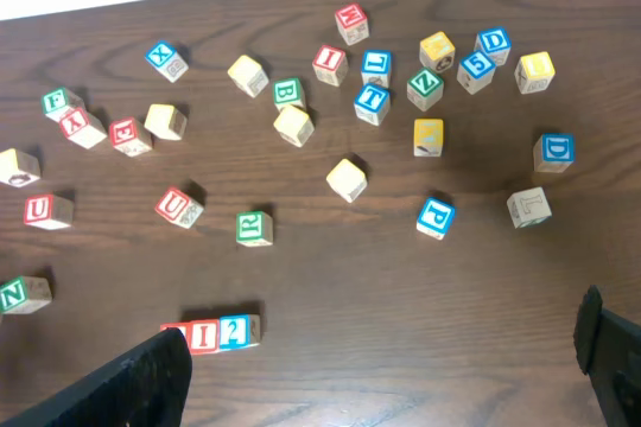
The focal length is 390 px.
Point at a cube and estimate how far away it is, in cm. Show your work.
Position in the image: (438, 212)
Endpoints: (428, 234), (442, 203)
Span in pixels = √((442 - 428)² + (234 - 203)²) = 34 px
Actual span ≈ 3.3 cm
Depth = focal length × actual span / span in pixels = 390 × 3.3 / 34 = 37.9 cm
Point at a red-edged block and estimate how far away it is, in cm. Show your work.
Position in the image: (205, 327)
Endpoints: (204, 320), (204, 354)
Span in pixels = 354 - 320 = 34 px
Actual span ≈ 3.1 cm
Depth = focal length × actual span / span in pixels = 390 × 3.1 / 34 = 35.6 cm
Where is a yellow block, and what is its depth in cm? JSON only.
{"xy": [438, 46], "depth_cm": 43.6}
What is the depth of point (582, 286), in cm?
38.2
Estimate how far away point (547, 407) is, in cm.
35.7
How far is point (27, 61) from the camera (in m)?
0.521
